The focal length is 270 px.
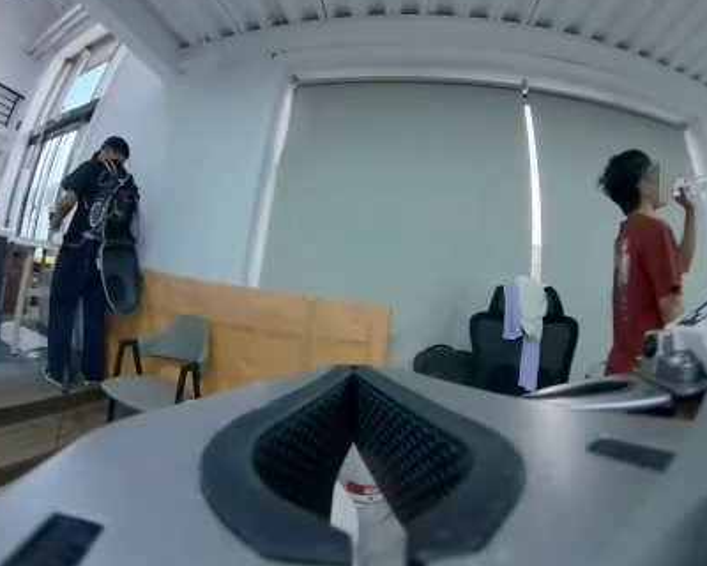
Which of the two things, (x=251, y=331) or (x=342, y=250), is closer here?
(x=251, y=331)

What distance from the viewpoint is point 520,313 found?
45.06 inches

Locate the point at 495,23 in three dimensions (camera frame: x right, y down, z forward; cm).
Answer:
(100.9, -170.4, 115.3)

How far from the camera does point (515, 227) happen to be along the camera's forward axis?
1.49m

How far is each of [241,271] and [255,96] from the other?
1.26 m

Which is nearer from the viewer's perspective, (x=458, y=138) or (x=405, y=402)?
(x=405, y=402)

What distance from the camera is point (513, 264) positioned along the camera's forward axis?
1505mm

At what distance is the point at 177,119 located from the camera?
5.356ft

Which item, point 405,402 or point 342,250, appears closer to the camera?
point 405,402

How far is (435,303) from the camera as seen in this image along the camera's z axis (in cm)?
156.6

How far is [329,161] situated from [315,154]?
4.76 inches

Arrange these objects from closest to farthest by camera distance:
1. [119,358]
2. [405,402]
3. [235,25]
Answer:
1. [405,402]
2. [119,358]
3. [235,25]

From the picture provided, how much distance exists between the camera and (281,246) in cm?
166.3

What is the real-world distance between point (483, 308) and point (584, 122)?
1.58 meters

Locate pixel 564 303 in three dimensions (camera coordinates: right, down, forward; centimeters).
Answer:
(130.6, 17.6, 143.7)

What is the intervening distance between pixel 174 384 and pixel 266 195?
1.26 m

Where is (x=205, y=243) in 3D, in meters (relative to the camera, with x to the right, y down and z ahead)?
(-0.940, -0.227, 1.549)

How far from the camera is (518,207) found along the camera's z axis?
148.3 cm

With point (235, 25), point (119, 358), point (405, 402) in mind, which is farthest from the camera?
point (235, 25)

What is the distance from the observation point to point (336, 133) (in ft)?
5.34

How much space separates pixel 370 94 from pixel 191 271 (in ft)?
5.70

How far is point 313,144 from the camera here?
1650 millimetres

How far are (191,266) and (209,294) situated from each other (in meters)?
0.26
